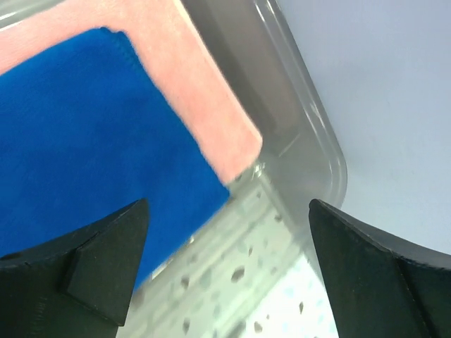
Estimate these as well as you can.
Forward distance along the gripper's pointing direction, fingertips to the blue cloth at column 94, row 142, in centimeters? about 6.5 centimeters
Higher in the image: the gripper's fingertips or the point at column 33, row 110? the point at column 33, row 110
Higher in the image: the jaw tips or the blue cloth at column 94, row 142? the blue cloth at column 94, row 142
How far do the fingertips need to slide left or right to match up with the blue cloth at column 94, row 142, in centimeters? left: 9.9 centimeters
